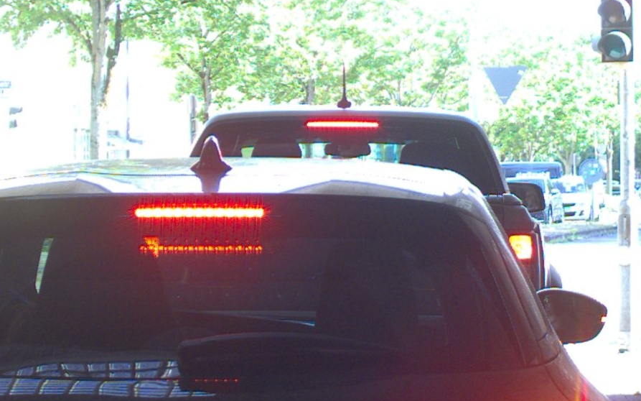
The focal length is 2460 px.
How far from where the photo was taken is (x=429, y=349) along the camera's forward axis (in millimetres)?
4634

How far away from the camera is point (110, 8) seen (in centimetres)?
6018

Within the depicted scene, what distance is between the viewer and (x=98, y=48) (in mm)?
68277

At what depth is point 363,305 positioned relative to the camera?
15.4 ft

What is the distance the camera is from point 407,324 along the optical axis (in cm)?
451

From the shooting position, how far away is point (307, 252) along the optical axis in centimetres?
477

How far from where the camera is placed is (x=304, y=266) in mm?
4753

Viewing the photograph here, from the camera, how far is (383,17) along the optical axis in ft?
259
